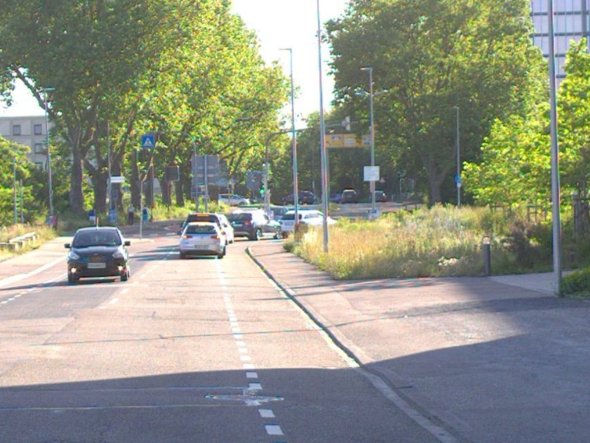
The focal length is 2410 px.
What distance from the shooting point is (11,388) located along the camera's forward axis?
2517 centimetres

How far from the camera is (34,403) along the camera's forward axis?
22.4 metres

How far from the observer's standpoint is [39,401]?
887 inches

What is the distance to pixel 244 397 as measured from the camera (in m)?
24.3

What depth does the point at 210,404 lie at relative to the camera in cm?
2279

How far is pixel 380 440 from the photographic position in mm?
19336

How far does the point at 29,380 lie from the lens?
26483 mm

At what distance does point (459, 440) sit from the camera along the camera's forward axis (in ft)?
65.6

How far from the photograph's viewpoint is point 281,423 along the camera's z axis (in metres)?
20.6
